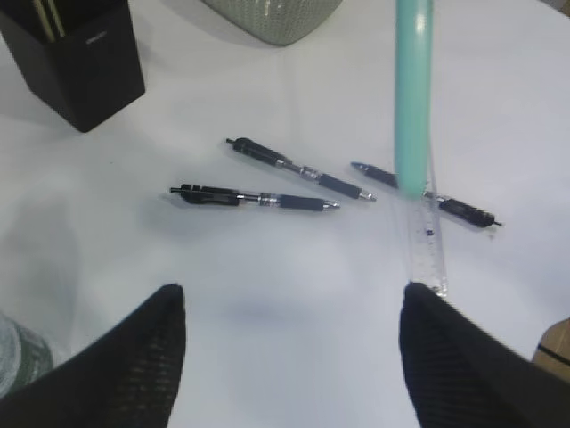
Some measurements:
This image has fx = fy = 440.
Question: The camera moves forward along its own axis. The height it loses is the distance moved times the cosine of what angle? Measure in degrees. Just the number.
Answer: 29

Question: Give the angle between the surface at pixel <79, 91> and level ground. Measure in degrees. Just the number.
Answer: 90

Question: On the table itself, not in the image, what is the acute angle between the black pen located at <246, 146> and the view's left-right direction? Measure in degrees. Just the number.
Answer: 21

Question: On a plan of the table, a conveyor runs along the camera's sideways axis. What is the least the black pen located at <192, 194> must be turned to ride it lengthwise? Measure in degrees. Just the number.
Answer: 2

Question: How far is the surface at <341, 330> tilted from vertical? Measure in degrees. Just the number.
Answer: 90

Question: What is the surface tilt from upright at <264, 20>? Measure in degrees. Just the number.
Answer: 8

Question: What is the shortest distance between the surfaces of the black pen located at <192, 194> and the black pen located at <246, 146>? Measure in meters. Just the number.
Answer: 0.014

